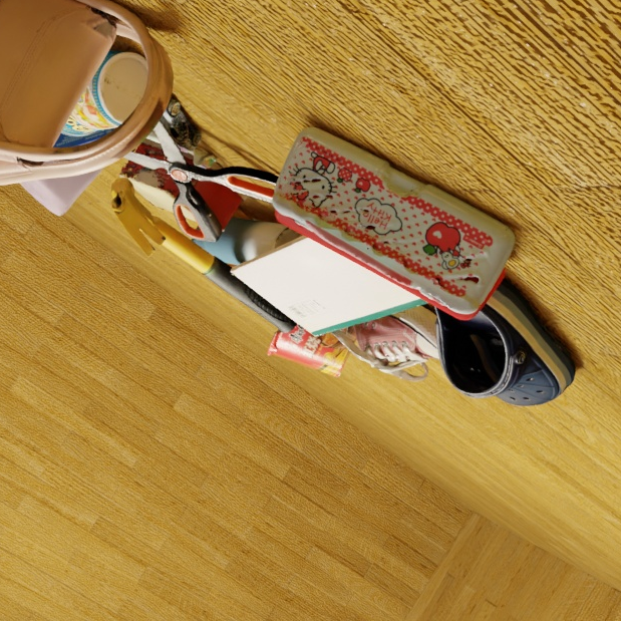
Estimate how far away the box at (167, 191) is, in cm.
117.7
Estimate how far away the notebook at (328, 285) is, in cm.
107.2
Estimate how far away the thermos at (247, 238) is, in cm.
120.3
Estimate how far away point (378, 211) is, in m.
0.722
